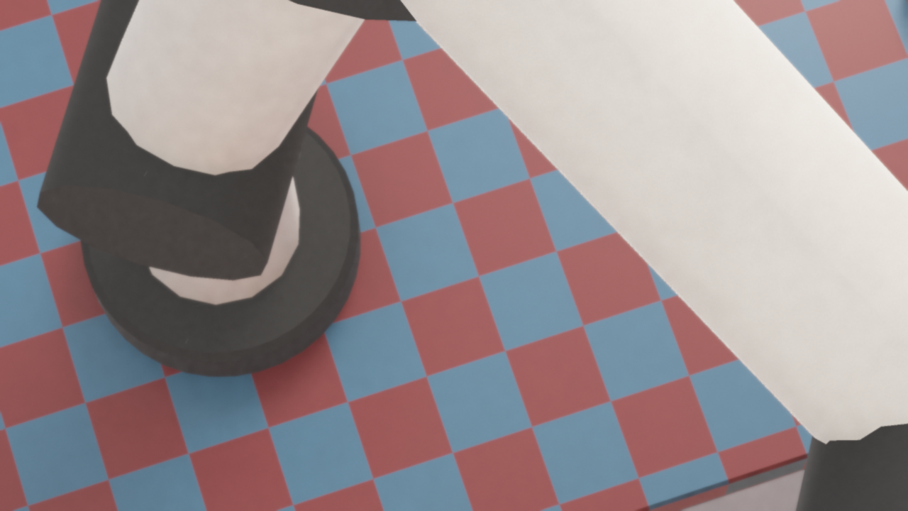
- deeper object, pixel (140, 269) vs pixel (576, 76): pixel (140, 269)
- deeper object, pixel (6, 107) vs pixel (200, 64): pixel (6, 107)
- sensor-to-pixel (359, 415) distance: 1.43 meters
- depth to pixel (274, 358): 1.42 meters
